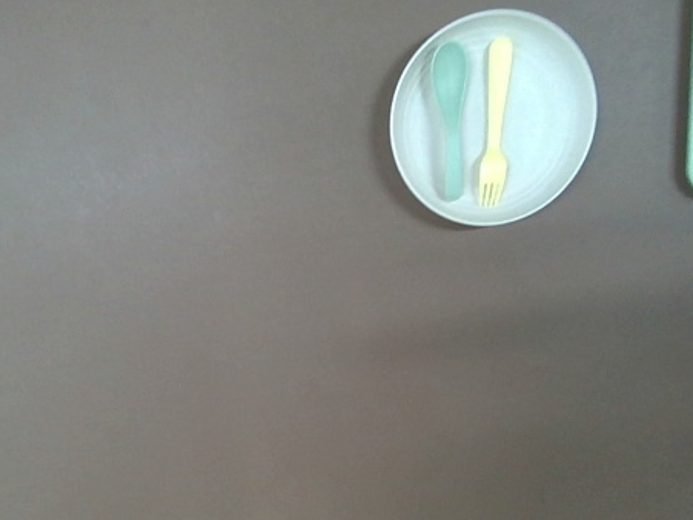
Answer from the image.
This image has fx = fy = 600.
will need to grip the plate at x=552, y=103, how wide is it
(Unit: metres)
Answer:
Best guess: 0.200m.
